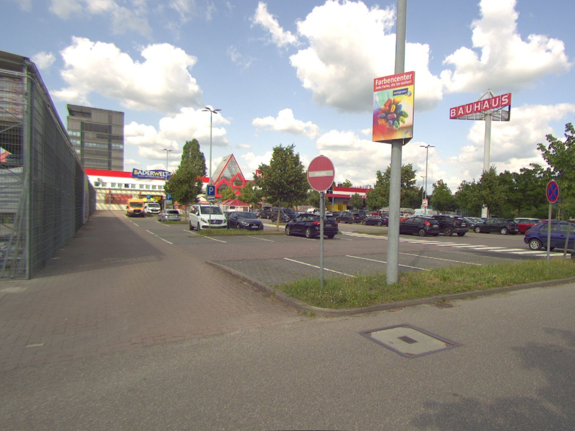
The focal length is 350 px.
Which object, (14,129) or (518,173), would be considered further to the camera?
(518,173)

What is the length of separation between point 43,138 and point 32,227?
2776mm

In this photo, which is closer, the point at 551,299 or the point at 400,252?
the point at 551,299

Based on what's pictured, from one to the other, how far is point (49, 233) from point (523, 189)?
4126 centimetres

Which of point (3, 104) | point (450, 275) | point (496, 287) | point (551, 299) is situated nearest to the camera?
point (551, 299)

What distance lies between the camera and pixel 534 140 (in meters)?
10.9

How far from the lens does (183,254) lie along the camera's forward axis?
1175 centimetres

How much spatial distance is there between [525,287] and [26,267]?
10.5 m

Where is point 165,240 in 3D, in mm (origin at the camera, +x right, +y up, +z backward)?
(-5555, -1112, -16663)

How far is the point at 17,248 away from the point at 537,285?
11.5 meters

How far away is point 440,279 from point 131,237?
1550cm

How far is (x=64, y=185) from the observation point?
15.7 m

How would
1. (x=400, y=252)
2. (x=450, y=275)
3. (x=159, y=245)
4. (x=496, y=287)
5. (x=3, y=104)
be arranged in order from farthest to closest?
(x=159, y=245)
(x=400, y=252)
(x=3, y=104)
(x=450, y=275)
(x=496, y=287)

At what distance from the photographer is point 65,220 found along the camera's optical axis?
647 inches

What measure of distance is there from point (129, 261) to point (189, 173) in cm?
2994

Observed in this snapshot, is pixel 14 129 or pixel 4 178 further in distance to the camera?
pixel 14 129

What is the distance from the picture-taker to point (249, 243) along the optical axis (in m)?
15.8

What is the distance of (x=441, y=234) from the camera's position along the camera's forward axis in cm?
2438

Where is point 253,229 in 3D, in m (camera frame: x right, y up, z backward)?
(-2.24, -0.90, -23.61)

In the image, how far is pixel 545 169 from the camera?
1074 centimetres

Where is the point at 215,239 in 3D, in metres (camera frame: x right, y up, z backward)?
(-3.56, -1.12, -17.79)

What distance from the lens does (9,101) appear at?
339 inches

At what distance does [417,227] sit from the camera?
26.3 metres
